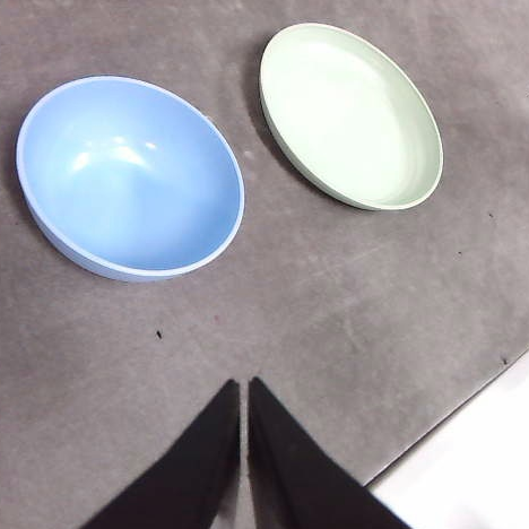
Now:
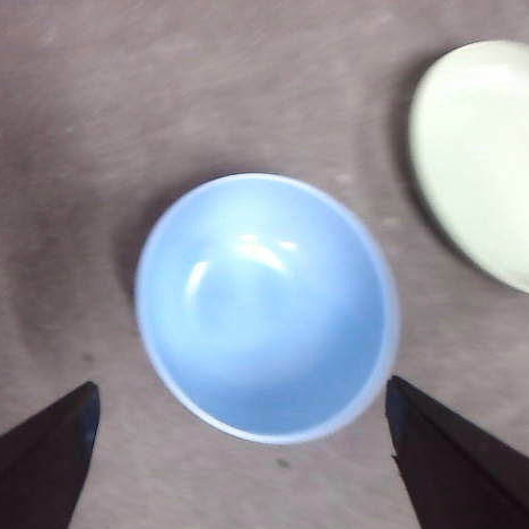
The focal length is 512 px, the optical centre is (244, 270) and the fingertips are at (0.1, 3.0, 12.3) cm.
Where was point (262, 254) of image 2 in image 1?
[131, 155]
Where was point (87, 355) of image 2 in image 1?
out of view
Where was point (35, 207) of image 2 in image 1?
out of view
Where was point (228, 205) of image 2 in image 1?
[98, 103]
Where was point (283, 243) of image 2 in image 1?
[148, 144]
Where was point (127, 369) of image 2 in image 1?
[9, 252]
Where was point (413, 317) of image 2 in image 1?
[269, 226]
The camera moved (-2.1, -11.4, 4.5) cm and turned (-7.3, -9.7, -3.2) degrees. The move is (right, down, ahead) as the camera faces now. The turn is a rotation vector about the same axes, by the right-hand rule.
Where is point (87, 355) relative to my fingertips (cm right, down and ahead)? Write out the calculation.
Match in image 1: out of view, so can't triangulate
Estimated depth ≈ 27.9 cm
Right of the camera = (x − centre x) × depth / focal length = (87 − 244) × 27.9 / 512 = -8.6 cm
Down from the camera = (y − centre y) × depth / focal length = (355 − 270) × 27.9 / 512 = 4.6 cm
Offset = (right, down, depth) − fingertips = (-8.6, 4.6, 27.9) − (0.1, 3.0, 12.3) = (-8.7, 1.6, 15.6) cm
Between the fingers? no
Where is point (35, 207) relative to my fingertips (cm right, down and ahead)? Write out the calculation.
Match in image 1: out of view, so can't triangulate
Estimated depth ≈ 28.9 cm
Right of the camera = (x − centre x) × depth / focal length = (35 − 244) × 28.9 / 512 = -11.8 cm
Down from the camera = (y − centre y) × depth / focal length = (207 − 270) × 28.9 / 512 = -3.6 cm
Offset = (right, down, depth) − fingertips = (-11.8, -3.6, 28.9) − (0.1, 3.0, 12.3) = (-11.9, -6.6, 16.6) cm
Between the fingers? no
